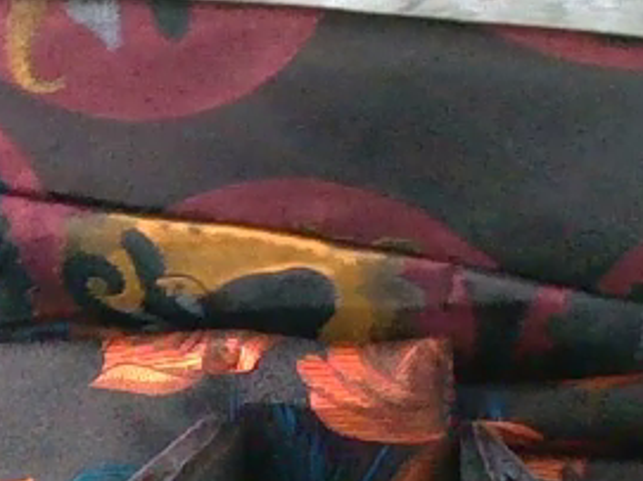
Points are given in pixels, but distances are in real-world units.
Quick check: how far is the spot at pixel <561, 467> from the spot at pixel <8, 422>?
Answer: 8.6 cm
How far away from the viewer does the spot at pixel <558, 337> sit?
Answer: 14.8 cm
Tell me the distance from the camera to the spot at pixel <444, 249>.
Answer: 15.0 cm
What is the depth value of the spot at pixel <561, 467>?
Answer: 14.4 cm
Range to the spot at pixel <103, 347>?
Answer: 15.6 cm
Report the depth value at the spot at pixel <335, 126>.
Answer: 14.5 cm
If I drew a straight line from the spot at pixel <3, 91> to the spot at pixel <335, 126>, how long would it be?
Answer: 5.1 cm
